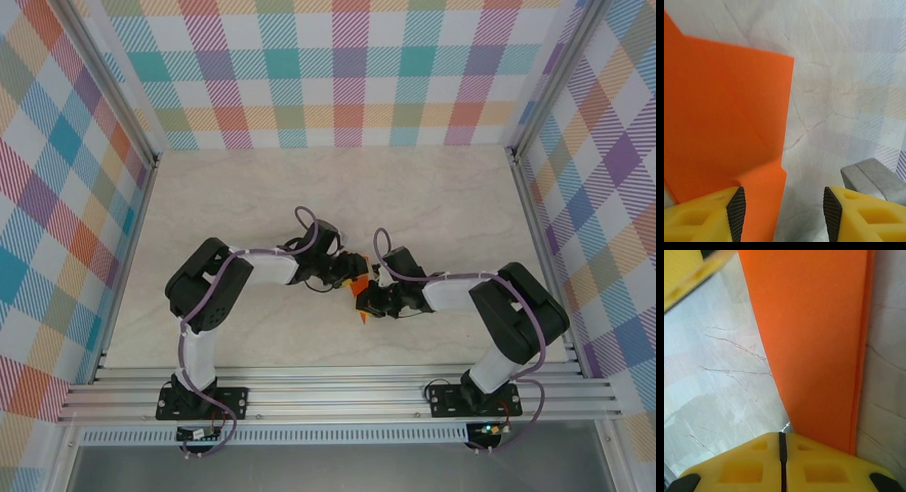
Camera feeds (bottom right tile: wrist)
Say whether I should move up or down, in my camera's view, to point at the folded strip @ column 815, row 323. up
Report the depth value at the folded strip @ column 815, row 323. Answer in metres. 0.065 m
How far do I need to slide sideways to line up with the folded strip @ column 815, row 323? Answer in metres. right: 0.008 m
